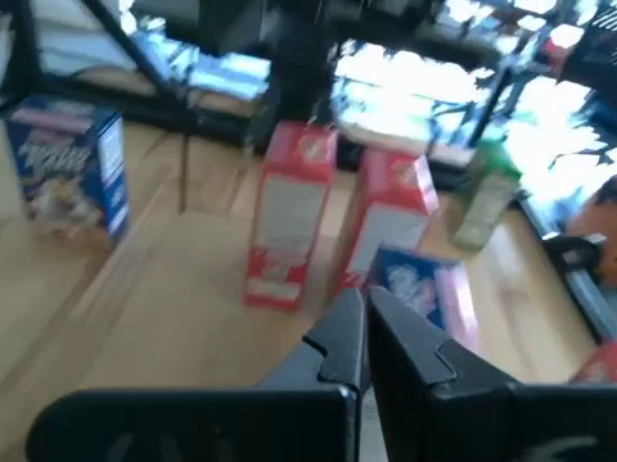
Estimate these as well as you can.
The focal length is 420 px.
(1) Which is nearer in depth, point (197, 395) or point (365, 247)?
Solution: Point (197, 395), I think.
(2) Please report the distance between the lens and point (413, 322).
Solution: About 8.0 centimeters from the camera.
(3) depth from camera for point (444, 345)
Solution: Maybe 7.0 centimeters.
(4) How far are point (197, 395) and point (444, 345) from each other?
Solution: It's about 4.7 centimeters.
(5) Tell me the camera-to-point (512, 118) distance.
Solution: Estimated at 361.3 centimeters.
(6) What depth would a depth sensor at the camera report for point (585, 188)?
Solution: Close to 308.1 centimeters.
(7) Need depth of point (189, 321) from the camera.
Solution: 30.2 centimeters from the camera.
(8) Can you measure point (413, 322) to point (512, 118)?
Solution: ~408.8 centimeters
